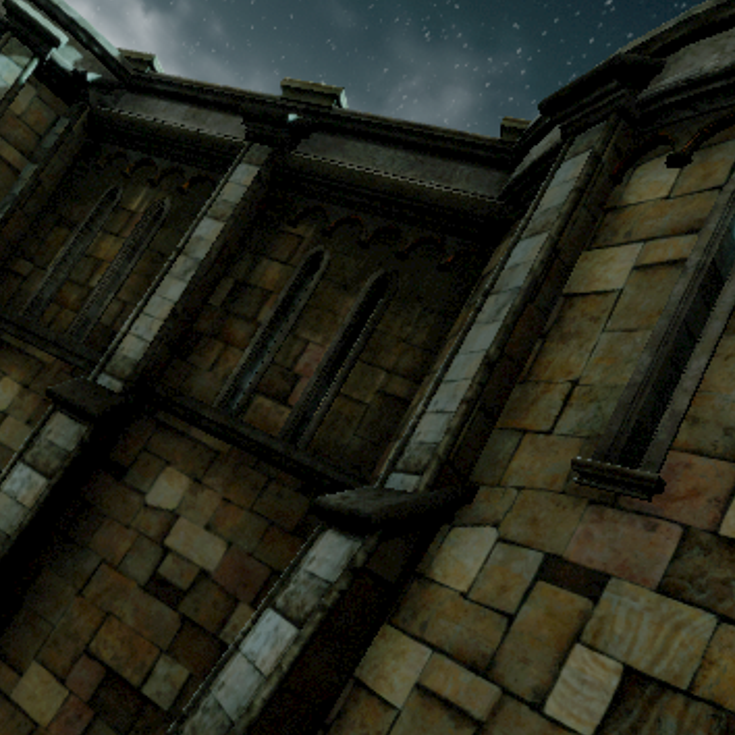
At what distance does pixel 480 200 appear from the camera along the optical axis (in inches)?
324

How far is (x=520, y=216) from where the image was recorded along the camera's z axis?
789cm

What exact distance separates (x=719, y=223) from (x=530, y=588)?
2.92 m

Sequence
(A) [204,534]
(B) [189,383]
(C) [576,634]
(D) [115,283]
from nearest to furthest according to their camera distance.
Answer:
(C) [576,634]
(A) [204,534]
(B) [189,383]
(D) [115,283]

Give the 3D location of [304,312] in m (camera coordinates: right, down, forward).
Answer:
(-0.84, -0.66, 8.34)

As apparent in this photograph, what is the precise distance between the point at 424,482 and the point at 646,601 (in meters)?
1.68

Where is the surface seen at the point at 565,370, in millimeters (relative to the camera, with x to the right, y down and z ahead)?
(1440, 55, 5385)

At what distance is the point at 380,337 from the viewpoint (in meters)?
8.00

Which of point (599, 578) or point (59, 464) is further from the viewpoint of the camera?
point (59, 464)

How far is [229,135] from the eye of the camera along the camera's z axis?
381 inches

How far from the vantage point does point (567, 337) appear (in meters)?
5.60

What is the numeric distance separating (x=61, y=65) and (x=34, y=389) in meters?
5.16

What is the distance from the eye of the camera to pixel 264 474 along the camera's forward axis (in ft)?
24.2

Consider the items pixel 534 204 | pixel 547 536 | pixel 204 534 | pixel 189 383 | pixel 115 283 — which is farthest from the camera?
pixel 115 283

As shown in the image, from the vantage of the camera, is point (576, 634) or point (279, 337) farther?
point (279, 337)

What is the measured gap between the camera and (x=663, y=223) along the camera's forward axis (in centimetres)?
568

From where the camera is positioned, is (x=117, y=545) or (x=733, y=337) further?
(x=117, y=545)

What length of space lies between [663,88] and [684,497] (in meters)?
3.64

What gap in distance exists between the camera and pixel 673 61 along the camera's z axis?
6.43 meters

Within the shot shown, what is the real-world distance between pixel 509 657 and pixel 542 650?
0.20 meters

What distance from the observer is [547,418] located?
17.1 feet

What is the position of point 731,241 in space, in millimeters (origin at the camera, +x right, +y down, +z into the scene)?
(2499, -847, 5341)

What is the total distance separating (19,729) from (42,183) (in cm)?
779
